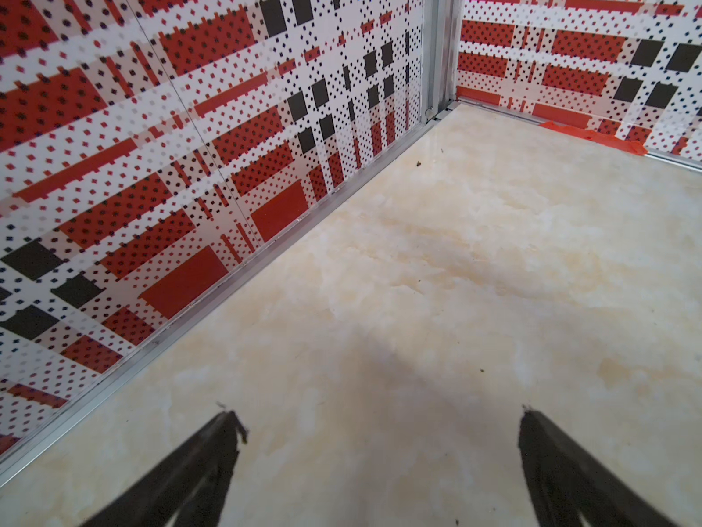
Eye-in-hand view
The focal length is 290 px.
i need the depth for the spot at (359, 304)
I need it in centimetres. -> Around 23.0 centimeters.
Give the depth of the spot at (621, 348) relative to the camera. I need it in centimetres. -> Roughly 17.7 centimeters.
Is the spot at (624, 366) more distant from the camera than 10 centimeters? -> Yes
